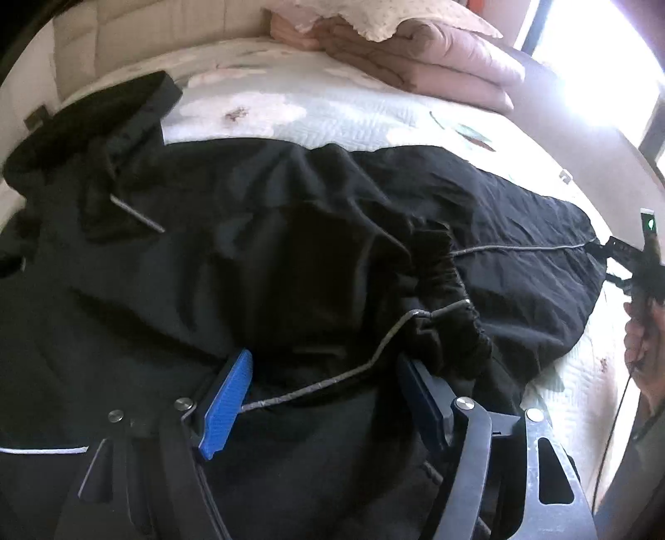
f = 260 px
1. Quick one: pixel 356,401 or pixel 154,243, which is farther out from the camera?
Pixel 154,243.
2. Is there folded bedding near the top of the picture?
Yes, there is a folded pinkish stack of bedding on the bed.
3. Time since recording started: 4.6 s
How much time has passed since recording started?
4.6 seconds
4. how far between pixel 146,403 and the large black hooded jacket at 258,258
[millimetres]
92mm.
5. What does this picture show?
A black garment with light piping is spread over a flowered bed, with gripper jaws in the foreground and a hand holding another device at the right.
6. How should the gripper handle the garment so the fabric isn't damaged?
Pinch the fabric gently and avoid yanking.
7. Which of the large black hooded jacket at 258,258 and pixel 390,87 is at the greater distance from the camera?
Pixel 390,87.
